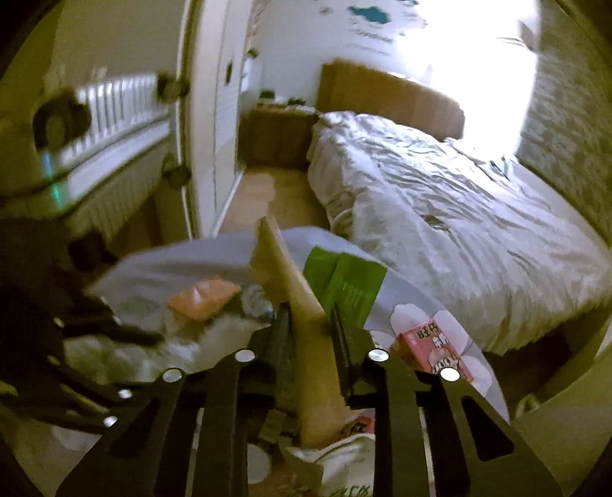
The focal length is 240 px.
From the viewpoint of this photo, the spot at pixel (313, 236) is 13.8 in away.
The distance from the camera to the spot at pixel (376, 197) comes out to 25.3 in.
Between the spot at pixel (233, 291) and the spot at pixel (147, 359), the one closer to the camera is the spot at pixel (147, 359).
